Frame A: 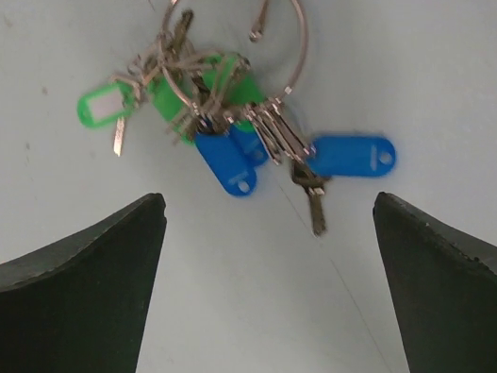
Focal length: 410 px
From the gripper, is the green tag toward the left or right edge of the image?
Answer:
left
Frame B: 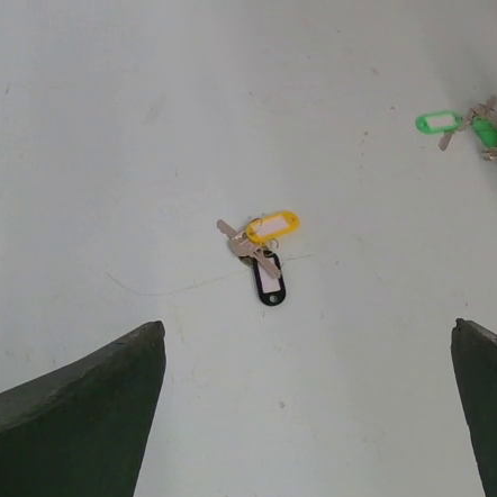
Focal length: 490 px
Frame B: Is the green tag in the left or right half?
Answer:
right
